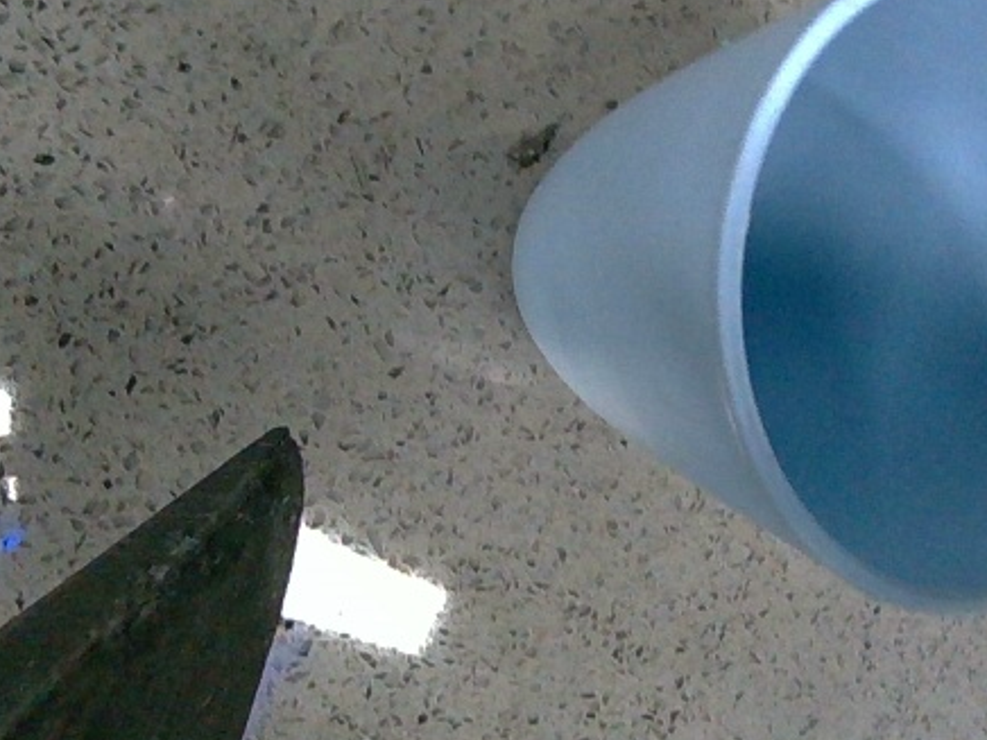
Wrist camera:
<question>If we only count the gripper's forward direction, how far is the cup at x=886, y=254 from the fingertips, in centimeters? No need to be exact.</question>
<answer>7 centimeters.</answer>
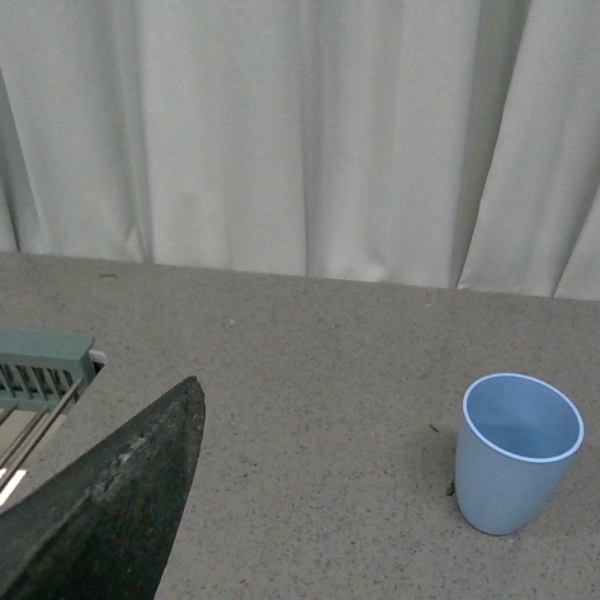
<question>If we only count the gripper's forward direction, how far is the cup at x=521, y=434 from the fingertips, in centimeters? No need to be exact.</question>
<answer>21 centimeters.</answer>
